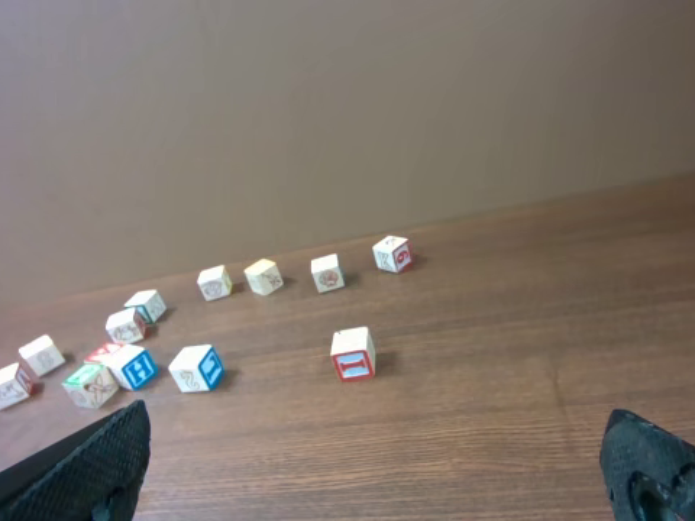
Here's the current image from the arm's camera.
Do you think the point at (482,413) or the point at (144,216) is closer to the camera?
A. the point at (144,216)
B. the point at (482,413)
B. the point at (482,413)
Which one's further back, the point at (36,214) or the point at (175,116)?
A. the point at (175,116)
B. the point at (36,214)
B. the point at (36,214)
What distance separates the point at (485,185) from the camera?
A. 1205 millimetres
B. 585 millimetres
B. 585 millimetres
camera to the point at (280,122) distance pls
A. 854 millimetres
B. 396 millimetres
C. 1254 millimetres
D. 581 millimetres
D. 581 millimetres
